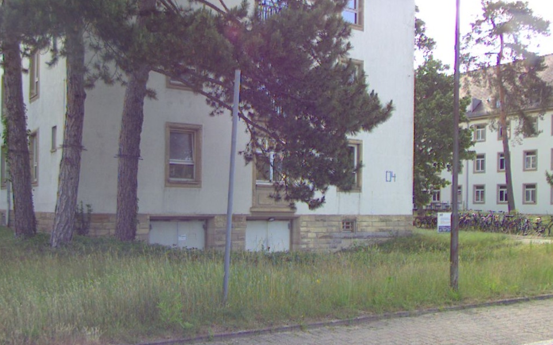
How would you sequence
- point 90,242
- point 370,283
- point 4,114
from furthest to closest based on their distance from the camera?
point 4,114 > point 90,242 > point 370,283

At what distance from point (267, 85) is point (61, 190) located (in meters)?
5.37

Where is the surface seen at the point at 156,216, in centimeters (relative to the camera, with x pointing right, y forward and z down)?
(-442, 2043, 157)

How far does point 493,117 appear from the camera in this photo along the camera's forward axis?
229ft

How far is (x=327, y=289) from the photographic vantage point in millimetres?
7869

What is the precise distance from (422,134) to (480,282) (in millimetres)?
30989

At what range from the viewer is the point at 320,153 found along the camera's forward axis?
15.2 metres

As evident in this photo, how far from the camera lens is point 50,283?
7.11 metres

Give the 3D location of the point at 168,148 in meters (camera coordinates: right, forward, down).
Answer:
(-4.69, 24.11, -1.02)

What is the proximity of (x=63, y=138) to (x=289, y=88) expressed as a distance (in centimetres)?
542

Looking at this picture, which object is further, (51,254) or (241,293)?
(51,254)

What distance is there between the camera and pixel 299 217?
24.1 meters

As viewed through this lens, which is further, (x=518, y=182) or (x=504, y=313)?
(x=518, y=182)

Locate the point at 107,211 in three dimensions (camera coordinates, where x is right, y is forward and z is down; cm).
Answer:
(-579, 1880, 126)

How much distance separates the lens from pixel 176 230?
20.9m

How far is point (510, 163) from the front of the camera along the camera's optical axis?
2685 inches

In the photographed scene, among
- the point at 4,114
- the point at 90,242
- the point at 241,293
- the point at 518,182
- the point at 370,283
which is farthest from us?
the point at 518,182

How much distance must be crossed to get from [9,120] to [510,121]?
2504 inches

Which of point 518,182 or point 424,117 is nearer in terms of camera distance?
point 424,117

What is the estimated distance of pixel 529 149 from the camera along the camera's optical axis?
68926 millimetres

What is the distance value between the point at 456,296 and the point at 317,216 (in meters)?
16.2

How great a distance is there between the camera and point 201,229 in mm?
21593

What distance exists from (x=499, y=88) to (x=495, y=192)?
16765mm
